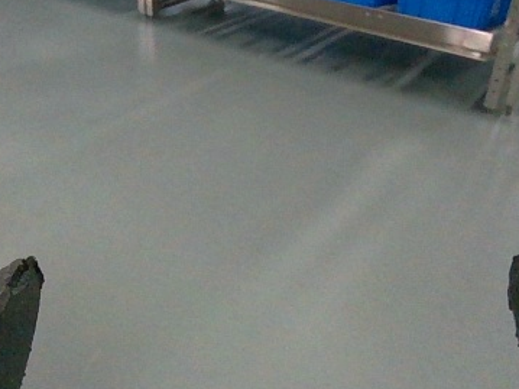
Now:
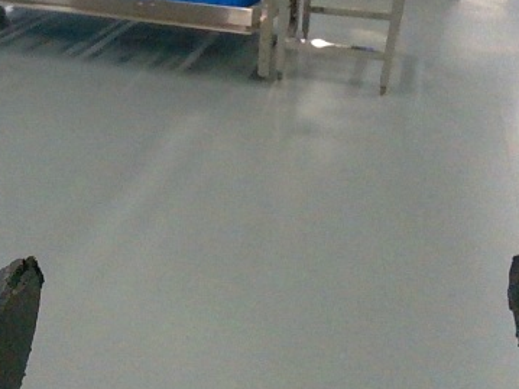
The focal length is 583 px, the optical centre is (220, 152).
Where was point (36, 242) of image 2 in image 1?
[234, 243]
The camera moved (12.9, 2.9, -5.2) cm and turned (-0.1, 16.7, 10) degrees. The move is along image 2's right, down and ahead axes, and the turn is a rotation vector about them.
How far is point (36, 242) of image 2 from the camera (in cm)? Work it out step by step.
Match in image 1: (234, 243)
Lens distortion: small
Without the rotation = (234, 243) rotated by (0.1, -16.7, -10) degrees = (78, 256)
Disparity in x = 78 - 36 = 42 px
Pixels from centre = 78 - 220 = -142 px
Depth = (focal length * move right - pixels from centre * move ahead) / disparity = (583 * 12.9 - (-142) * (-5.2)) / 42 = (7520.7 - 738.4) / 42 = 6782.3 / 42 = 161.5 cm
